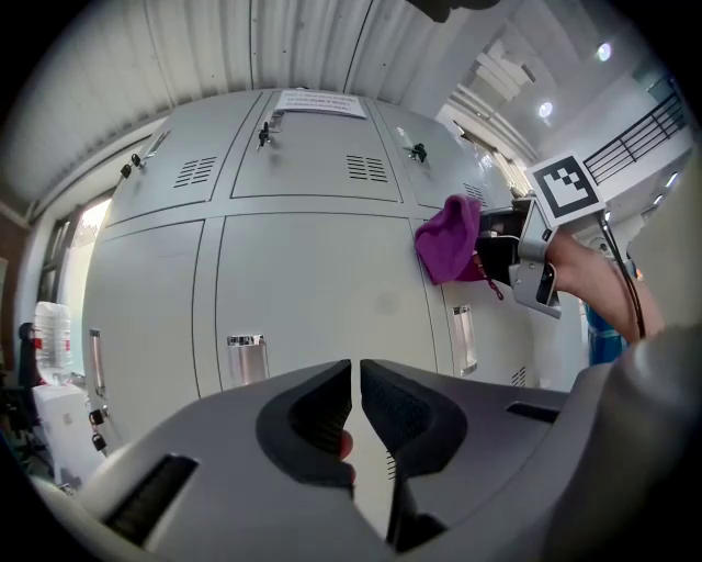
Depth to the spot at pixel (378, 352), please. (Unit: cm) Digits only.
18.1
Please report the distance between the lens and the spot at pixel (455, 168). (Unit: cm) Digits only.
33.5
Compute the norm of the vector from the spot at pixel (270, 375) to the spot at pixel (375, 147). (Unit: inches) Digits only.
15.9
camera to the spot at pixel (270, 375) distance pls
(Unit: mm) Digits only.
148
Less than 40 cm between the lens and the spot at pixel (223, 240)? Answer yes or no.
Yes.
